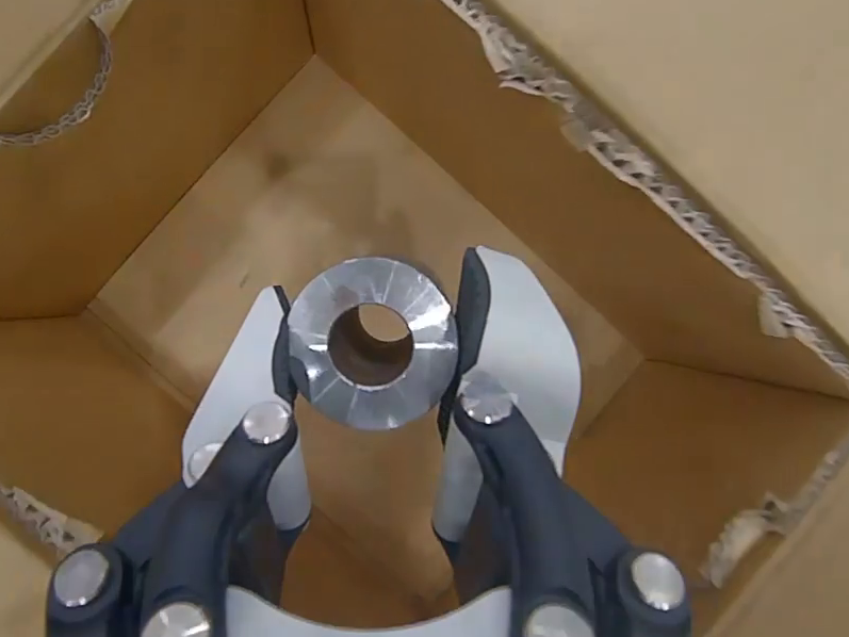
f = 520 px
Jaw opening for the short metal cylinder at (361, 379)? 34 mm.
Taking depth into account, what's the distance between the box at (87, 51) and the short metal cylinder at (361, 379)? 155 mm.
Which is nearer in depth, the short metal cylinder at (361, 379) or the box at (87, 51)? The short metal cylinder.
